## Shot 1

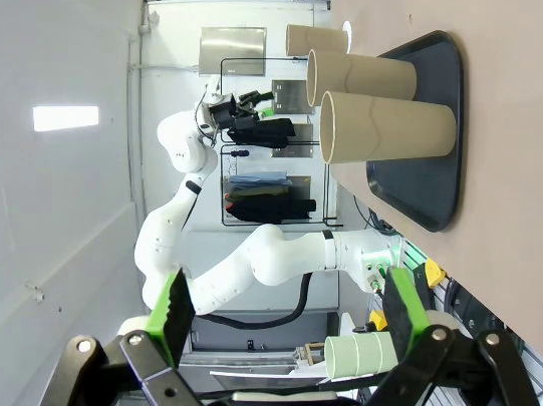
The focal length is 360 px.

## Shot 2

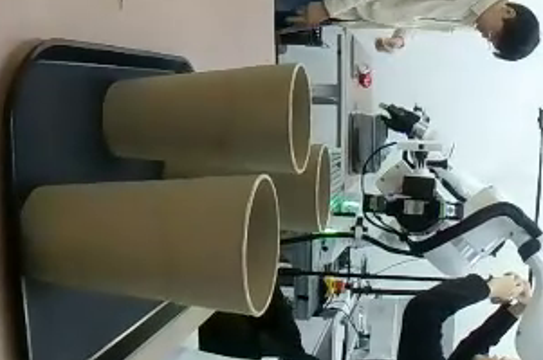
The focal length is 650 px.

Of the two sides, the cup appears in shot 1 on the right.
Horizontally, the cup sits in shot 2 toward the left.
